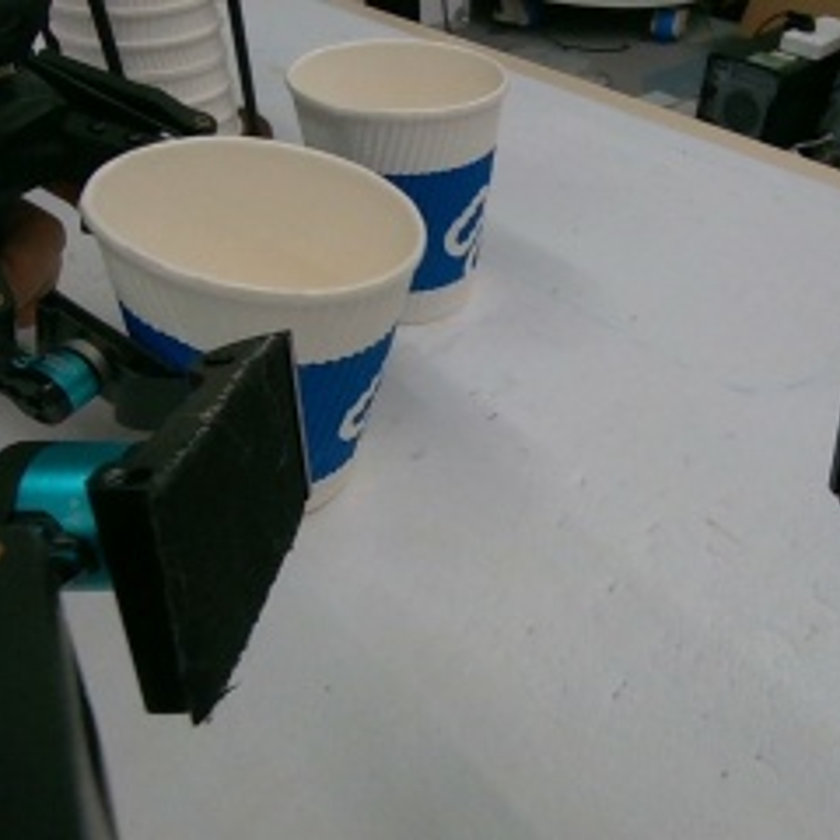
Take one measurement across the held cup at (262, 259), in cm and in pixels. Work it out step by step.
Real size ≈ 8.4 cm
Opposite edges: (145, 147), (382, 374)
Size in the image = √((382 - 145)² + (374 - 147)²) = 328 px
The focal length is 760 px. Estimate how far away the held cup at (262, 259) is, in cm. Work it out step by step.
Depth = focal length × real size / size in the image = 760 × 8.4 / 328 = 19.5 cm
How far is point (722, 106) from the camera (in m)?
1.592
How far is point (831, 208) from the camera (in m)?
0.409
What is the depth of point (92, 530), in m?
0.078
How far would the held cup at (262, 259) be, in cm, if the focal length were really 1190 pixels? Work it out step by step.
Depth = focal length × real size / size in the image = 1190 × 8.4 / 328 = 30.5 cm
